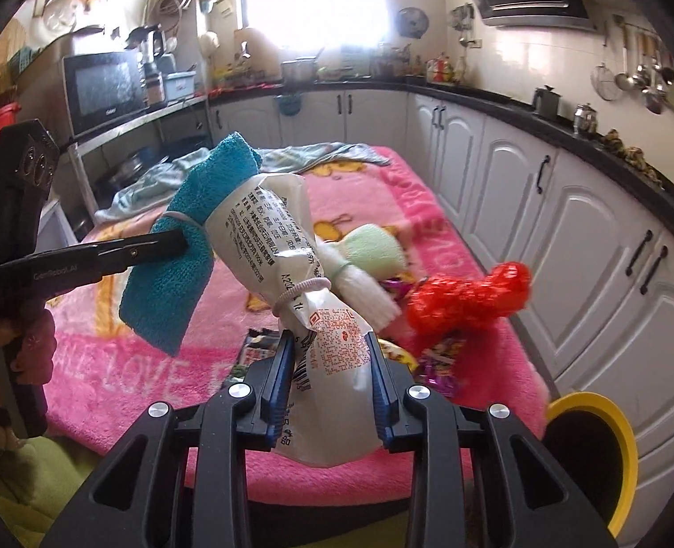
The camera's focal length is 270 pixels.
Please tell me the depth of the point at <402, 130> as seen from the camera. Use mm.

Approx. 1591 mm.

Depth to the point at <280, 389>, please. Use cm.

Approx. 8.2 cm.

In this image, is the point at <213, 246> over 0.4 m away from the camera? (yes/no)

No.

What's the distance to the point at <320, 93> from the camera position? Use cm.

Approx. 139.0 cm.

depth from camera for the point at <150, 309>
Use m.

Approx. 0.138 m.

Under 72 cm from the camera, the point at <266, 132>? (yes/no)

No.

